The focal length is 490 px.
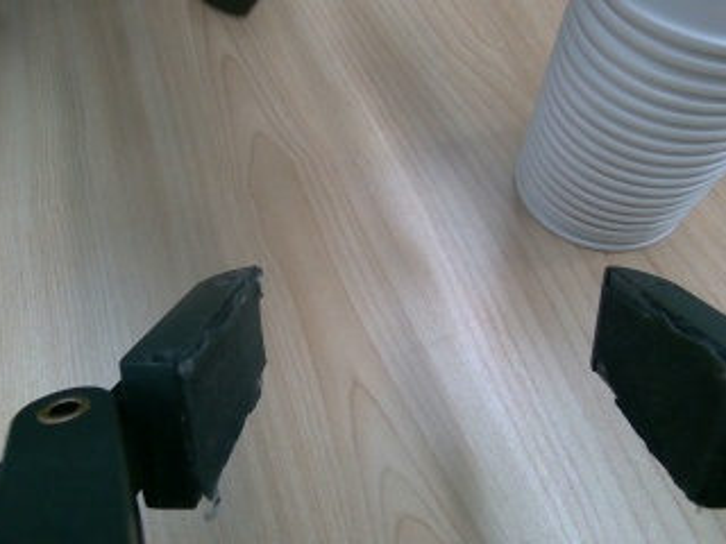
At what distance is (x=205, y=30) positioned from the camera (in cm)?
27.2

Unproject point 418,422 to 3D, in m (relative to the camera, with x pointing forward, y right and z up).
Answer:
(0.169, 0.019, -0.052)

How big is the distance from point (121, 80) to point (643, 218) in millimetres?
253

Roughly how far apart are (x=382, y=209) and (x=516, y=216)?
0.186 feet

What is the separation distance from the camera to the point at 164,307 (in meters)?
0.196

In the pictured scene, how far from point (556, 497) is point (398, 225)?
11.6cm

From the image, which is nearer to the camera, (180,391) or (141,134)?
(180,391)

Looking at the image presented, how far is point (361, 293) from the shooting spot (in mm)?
193

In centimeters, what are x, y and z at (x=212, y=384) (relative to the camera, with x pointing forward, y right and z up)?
(7.4, -2.2, -1.7)

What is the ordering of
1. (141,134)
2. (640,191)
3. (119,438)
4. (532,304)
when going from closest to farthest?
1. (119,438)
2. (640,191)
3. (532,304)
4. (141,134)

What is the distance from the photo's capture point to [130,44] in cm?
27.0

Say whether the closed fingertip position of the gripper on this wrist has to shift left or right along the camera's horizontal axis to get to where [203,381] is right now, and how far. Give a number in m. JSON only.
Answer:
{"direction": "left", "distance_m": 0.037}

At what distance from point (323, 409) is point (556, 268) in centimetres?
10.5

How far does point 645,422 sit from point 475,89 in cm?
19.8

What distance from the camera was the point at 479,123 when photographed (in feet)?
0.754

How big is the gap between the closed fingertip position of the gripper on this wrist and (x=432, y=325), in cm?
7.5

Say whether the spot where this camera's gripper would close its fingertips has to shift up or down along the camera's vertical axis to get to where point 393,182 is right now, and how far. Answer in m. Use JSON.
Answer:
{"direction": "up", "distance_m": 0.046}

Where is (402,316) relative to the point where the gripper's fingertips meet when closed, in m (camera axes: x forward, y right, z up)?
(0.076, 0.000, -0.010)

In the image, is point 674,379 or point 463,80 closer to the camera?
point 674,379

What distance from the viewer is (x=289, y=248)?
0.205m

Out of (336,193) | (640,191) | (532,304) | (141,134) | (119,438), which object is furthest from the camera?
(141,134)

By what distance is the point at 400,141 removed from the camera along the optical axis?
22.8 cm

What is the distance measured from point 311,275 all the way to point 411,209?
0.051 metres

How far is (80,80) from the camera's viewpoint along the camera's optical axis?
259mm

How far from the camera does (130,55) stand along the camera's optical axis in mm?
266

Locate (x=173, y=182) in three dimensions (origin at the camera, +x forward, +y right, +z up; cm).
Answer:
(22.4, -8.4, 4.0)

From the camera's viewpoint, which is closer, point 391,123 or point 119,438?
point 119,438
